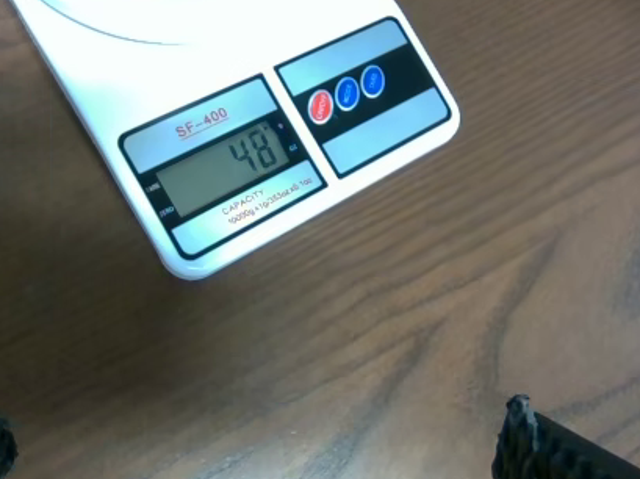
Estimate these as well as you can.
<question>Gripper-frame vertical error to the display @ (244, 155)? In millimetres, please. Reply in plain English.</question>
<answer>To bring the jaws onto the display @ (244, 155) vertically in the wrist view, the gripper should travel 20mm up.</answer>
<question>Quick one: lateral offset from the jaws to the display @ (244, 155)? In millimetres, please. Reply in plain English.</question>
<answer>Compared with the fingertips, the display @ (244, 155) sits off to the side by 5mm to the left.</answer>
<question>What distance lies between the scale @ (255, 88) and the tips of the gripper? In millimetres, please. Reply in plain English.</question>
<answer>The gap from the gripper tips to the scale @ (255, 88) is around 155mm.</answer>
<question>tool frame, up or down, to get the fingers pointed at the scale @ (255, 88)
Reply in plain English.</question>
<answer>To aim directly at the scale @ (255, 88), the end effector must shift, in its own frame, up.</answer>
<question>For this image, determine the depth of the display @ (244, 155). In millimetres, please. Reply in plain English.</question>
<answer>In camera coordinates, the display @ (244, 155) has a depth of 204mm.</answer>
